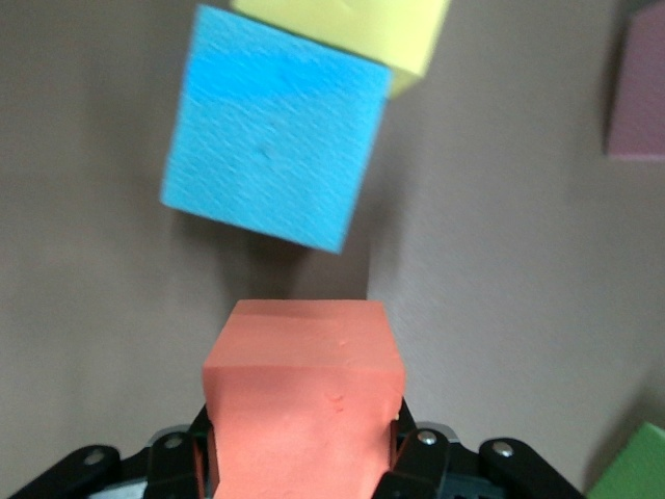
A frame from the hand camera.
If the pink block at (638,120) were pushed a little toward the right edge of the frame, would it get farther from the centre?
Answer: Yes.
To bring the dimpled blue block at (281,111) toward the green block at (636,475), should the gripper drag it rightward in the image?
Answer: Yes.
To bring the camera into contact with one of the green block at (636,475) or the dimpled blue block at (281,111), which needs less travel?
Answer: The dimpled blue block.
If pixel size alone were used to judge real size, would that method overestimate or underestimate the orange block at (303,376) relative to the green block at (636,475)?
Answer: Overestimate.
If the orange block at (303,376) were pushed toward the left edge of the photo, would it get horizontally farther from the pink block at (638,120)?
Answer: Yes.
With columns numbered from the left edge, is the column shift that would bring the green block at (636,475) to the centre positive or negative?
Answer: Negative.
